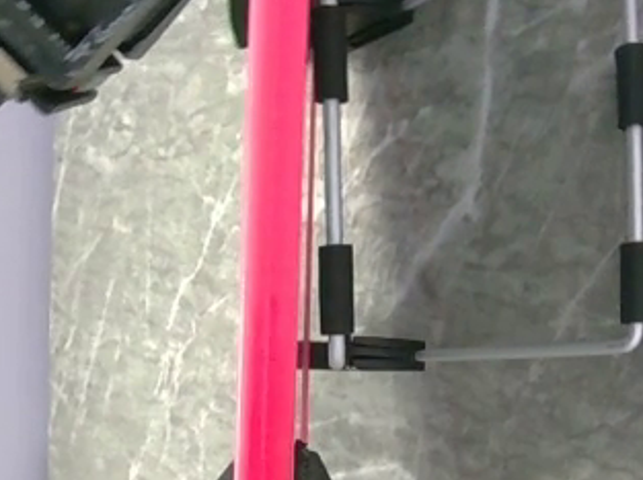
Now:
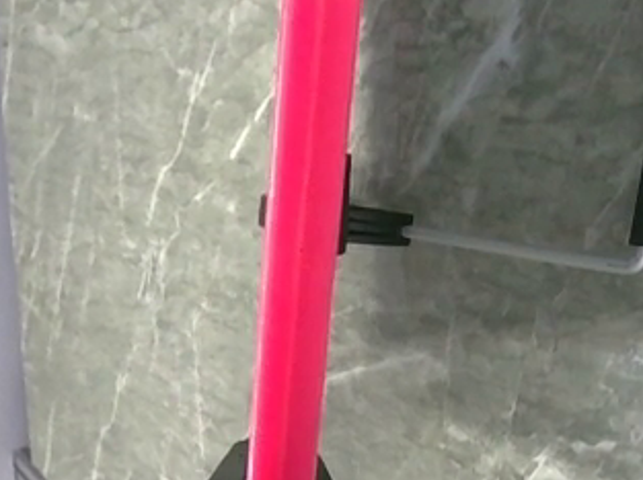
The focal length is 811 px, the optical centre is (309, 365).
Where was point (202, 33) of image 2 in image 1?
[225, 168]
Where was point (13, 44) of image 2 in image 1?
[67, 160]
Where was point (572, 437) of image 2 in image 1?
out of view
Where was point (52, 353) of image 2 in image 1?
[75, 439]
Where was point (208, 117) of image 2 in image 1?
[226, 240]
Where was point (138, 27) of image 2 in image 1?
[173, 157]
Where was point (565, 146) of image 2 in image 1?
[515, 292]
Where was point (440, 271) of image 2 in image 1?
[411, 391]
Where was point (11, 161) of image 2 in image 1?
[55, 261]
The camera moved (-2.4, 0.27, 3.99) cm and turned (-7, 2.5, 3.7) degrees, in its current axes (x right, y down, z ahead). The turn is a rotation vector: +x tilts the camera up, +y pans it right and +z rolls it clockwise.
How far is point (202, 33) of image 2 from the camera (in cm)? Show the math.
In image 1: (225, 168)
Lens distortion: small
Corrected for the turn = (225, 168) rotated by (7, -2.5, -3.7) degrees = (169, 65)
Shift in x = 169 − 202 = -33 px
Pixels from centre = 169 − 309 = -140 px
Depth = (focal length × move right − pixels from centre × move ahead) / shift = (811 × (-2.4) − (-140) × 3.99) / (-33) = (-1946.4 − (-558.6)) / (-33) = -1387.8 / (-33) = 42.1 cm
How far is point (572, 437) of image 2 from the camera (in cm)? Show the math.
In image 1: out of view, so can't triangulate
Depth by eye ≈ 30.2 cm
